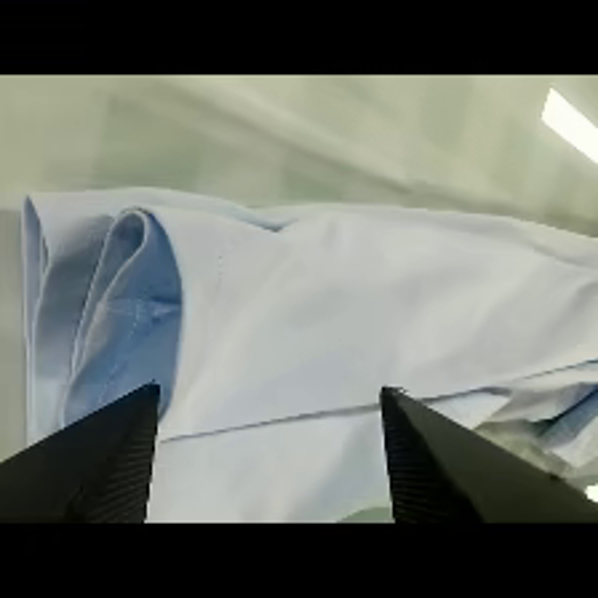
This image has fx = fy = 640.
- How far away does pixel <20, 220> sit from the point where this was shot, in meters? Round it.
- 0.19 m
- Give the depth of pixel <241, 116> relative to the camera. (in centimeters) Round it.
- 23 cm
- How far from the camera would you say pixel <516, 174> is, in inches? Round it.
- 15 in
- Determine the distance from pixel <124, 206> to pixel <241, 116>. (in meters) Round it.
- 0.06 m
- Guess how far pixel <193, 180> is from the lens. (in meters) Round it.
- 0.23 m
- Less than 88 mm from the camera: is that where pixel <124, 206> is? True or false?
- false
